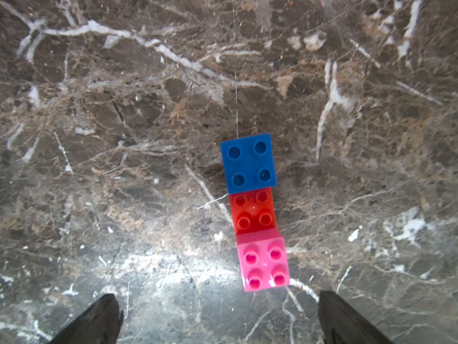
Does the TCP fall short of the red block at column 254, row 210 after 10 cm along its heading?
no

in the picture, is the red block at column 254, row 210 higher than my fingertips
Yes.

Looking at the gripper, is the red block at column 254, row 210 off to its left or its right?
Right, as far as I can tell.

